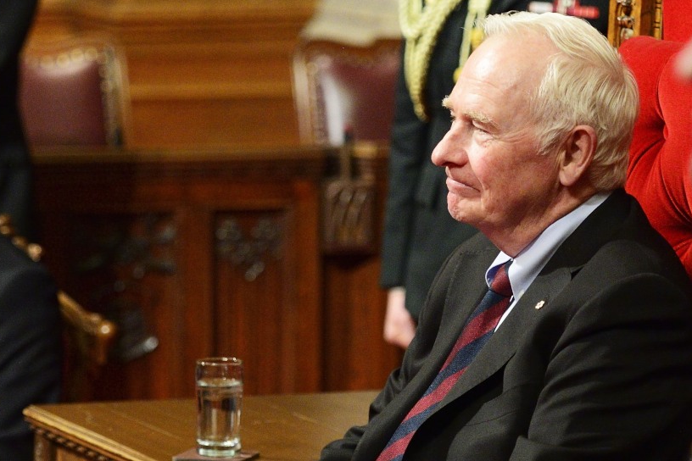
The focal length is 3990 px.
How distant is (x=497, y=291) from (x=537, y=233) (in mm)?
189

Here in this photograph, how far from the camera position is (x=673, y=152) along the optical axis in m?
5.36

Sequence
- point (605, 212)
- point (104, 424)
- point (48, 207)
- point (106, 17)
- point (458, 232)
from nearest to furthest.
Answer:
point (605, 212) < point (104, 424) < point (458, 232) < point (48, 207) < point (106, 17)

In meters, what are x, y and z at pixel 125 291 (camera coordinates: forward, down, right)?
(10.37, 0.16, -0.57)

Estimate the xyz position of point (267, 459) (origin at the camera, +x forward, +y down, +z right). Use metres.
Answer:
(5.79, 0.33, -0.11)

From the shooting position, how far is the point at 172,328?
1044 cm

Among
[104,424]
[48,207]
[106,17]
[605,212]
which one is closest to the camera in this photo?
[605,212]

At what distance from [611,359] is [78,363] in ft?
10.7

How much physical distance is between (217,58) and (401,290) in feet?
21.4

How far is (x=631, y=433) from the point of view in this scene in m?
4.53

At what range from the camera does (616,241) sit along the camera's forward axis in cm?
492

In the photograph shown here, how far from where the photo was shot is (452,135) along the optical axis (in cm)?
510

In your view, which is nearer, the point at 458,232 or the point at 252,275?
the point at 458,232

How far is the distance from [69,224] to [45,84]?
769 millimetres

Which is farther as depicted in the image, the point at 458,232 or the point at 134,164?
the point at 134,164

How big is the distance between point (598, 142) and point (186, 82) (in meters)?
9.74

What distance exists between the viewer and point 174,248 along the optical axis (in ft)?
34.4

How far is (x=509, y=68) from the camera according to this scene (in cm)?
504

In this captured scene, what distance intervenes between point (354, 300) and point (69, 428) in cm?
469

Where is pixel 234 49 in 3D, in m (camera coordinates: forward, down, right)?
(14.73, -0.67, -0.41)

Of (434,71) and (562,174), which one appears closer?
(562,174)

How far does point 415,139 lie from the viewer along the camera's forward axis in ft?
26.6

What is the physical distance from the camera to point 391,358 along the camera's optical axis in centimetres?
1080
